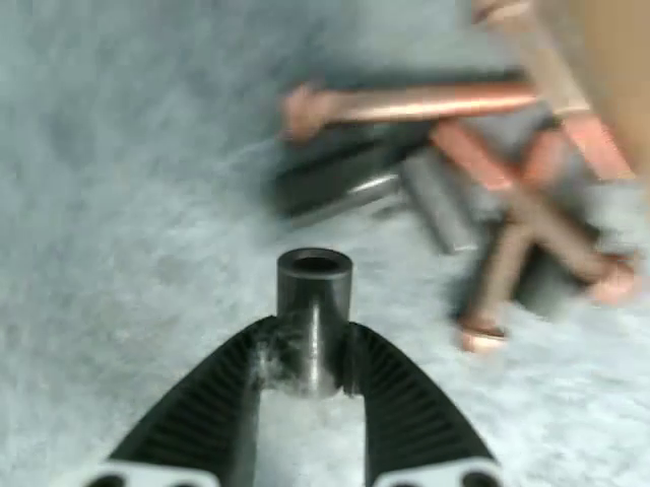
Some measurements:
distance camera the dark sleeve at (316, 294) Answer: approximately 10.2 centimeters
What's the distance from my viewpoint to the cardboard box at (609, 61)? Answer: approximately 13.5 centimeters
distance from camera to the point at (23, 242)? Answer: approximately 15.2 centimeters
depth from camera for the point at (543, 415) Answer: approximately 17.4 centimeters
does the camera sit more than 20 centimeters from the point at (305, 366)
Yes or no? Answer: no
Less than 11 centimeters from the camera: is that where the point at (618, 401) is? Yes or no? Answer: no
